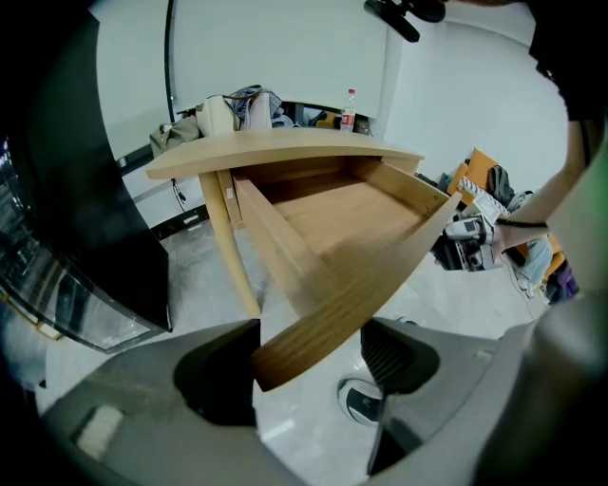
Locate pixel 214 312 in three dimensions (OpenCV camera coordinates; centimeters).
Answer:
(-31.1, 23.5, 41.2)

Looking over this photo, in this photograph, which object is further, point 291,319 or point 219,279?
point 219,279

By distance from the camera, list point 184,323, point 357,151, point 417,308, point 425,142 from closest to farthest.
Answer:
point 357,151 < point 184,323 < point 417,308 < point 425,142

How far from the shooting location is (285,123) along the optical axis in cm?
67.1

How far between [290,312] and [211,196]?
394 millimetres

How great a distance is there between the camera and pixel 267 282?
50.9 cm

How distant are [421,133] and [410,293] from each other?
2.411 m

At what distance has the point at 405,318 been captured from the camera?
1.392 feet

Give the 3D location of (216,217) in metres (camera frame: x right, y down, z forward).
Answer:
(-0.158, -0.046, 0.227)

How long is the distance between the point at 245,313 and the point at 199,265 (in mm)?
319

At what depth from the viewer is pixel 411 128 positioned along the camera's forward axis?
1.363 m

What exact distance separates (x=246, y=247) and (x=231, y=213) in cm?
44.2

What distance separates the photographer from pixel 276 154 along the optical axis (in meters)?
0.151

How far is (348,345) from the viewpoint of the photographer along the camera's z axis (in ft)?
1.211

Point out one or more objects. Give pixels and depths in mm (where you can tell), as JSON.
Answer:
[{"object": "black cabinet", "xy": [96, 237]}, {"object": "table leg", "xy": [228, 237], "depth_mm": 256}]

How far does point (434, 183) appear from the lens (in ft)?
5.644

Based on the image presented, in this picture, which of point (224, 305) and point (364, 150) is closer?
point (364, 150)

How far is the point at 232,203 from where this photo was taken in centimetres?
20.2
